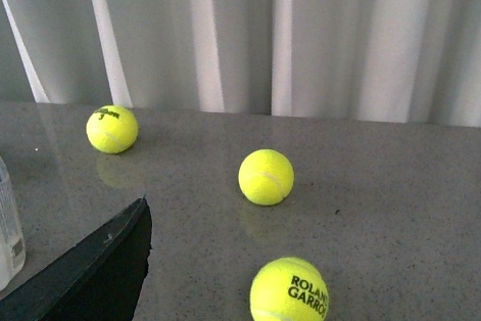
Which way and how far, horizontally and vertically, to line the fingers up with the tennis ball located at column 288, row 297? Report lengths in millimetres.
3 to the left, 213 down
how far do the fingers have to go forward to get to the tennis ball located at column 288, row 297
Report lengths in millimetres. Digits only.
133
